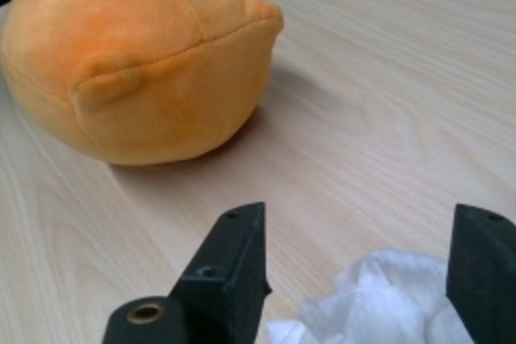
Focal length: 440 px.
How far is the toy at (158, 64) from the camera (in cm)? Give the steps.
Actual size ≈ 12.1 cm
Edge pixels: (3, 64), (269, 64)
Size in the image = 269 - 3 = 266 px
Depth = focal length * actual size / size in the image = 440 * 12.1 / 266 = 20.0 cm
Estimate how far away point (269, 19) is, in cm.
21.4
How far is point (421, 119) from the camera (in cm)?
23.9
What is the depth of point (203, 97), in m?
0.204
